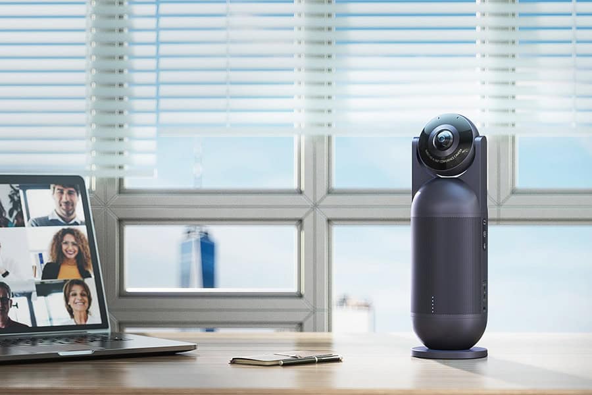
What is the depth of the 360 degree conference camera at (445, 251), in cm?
187.9
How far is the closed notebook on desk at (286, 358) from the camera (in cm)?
182.4
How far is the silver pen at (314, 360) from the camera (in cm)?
182.4
